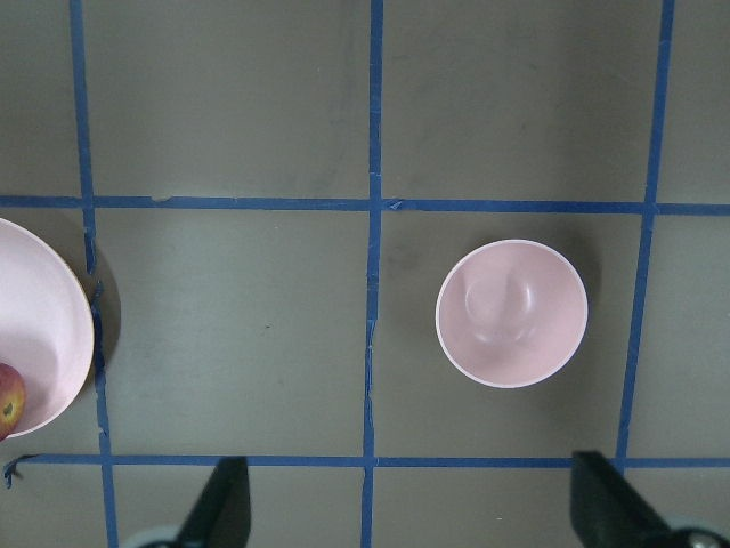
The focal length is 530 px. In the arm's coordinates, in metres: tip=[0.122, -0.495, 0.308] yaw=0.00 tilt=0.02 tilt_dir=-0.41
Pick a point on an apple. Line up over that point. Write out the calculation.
Apple: pixel (11, 381)
Going straight down, the gripper lands at: (377, 302)
Error right in the picture ≈ -0.308 m
Error up in the picture ≈ -0.056 m
Picture right, in the arm's axes = (cos(yaw), sin(yaw)) = (cos(0.00), sin(0.00)) = (1.000, 0.000)
Picture up, in the arm's axes = (-sin(yaw), cos(yaw)) = (0.000, 1.000)
Move = error right · picture right + error up · picture up = -0.308 · (1.000, 0.000) + (-0.056) · (0.000, 1.000) = (-0.308, -0.056) m
New position = tip + move = (0.122, -0.495) + (-0.308, -0.056) = (-0.186, -0.551) m
Length of the move = √((-0.308)² + (-0.056)²) = 0.313 m
Lined up to begin with (within 0.02 m)? 0.313 ≥ 0.02, so no
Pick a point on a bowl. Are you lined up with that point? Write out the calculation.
Bowl: pixel (513, 303)
Going straight down, the gripper lands at: (377, 302)
Error right in the picture ≈ 0.120 m
Error up in the picture ≈ -0.003 m
Picture right, in the arm's axes = (cos(yaw), sin(yaw)) = (cos(0.00), sin(0.00)) = (1.000, 0.000)
Picture up, in the arm's axes = (-sin(yaw), cos(yaw)) = (0.000, 1.000)
Move = error right · picture right + error up · picture up = 0.120 · (1.000, 0.000) + (-0.003) · (0.000, 1.000) = (0.120, -0.003) m
New position = tip + move = (0.122, -0.495) + (0.120, -0.003) = (0.242, -0.498) m
Length of the move = √(0.120² + (-0.003)²) = 0.120 m
Lined up (within 0.02 m)? 0.120 ≥ 0.02, so no
